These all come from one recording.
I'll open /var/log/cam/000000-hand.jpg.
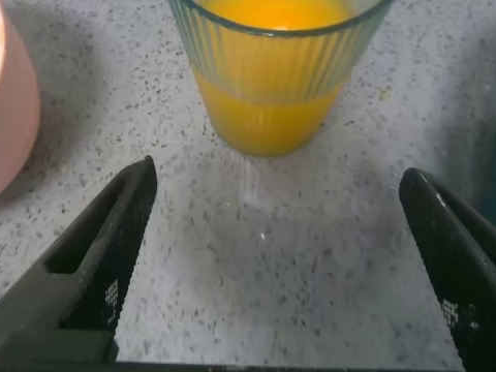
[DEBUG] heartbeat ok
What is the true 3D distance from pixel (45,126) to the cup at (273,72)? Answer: About 161mm
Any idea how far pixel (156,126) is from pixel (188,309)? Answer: About 108mm
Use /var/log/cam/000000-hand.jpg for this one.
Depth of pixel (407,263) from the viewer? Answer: About 181mm
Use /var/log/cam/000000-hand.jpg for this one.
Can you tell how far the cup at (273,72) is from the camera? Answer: About 113mm
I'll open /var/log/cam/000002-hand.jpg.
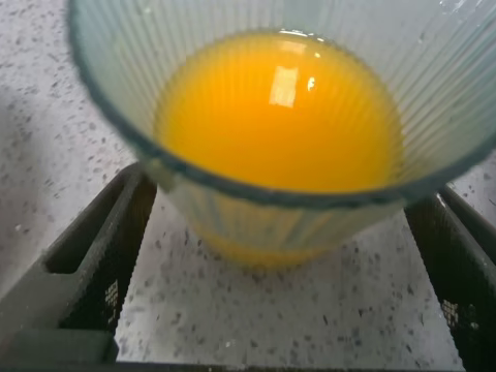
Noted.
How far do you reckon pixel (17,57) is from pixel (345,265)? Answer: About 209mm
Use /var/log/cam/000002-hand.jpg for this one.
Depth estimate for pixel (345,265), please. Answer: About 149mm
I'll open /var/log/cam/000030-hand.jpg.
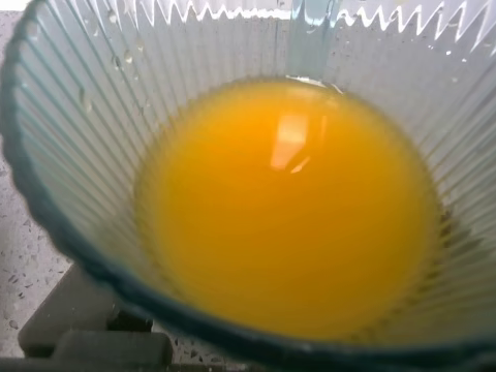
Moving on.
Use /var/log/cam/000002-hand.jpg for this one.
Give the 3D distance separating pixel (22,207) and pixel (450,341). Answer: About 199mm
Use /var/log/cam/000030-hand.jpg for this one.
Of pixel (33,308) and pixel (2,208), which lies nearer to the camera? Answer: Pixel (33,308)
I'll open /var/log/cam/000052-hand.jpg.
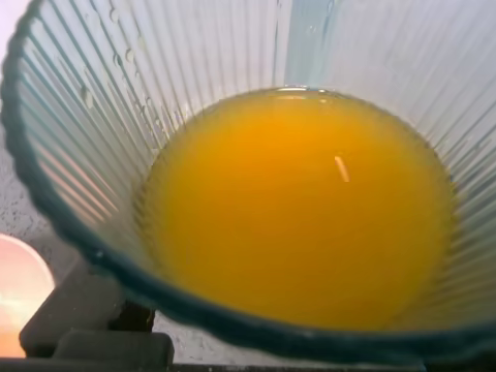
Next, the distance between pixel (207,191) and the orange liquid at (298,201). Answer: About 35mm
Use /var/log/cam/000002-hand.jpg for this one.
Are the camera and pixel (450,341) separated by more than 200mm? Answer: No
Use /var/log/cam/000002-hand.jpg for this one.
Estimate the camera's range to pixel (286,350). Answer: About 135mm
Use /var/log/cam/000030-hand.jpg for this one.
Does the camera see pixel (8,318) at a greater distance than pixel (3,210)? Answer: No
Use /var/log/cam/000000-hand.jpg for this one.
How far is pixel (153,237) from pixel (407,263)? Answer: About 140mm
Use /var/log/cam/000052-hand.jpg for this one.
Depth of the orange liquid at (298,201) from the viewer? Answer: About 130mm
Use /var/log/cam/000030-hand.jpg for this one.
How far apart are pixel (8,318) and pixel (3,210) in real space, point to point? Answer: About 51mm
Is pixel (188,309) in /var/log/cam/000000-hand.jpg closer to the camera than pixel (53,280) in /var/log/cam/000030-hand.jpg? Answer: No
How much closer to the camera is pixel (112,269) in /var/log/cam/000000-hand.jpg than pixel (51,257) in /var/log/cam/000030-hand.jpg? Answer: 55mm
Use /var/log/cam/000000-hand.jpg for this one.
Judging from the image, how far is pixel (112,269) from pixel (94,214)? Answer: About 16mm
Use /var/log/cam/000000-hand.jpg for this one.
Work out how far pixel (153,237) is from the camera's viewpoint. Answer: About 184mm
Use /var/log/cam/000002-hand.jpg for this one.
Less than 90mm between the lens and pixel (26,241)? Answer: No
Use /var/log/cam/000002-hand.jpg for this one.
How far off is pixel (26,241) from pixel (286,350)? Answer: About 123mm
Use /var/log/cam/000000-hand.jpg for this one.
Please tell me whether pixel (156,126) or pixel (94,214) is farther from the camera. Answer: Pixel (156,126)
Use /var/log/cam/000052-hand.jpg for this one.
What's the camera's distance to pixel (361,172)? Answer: About 137mm
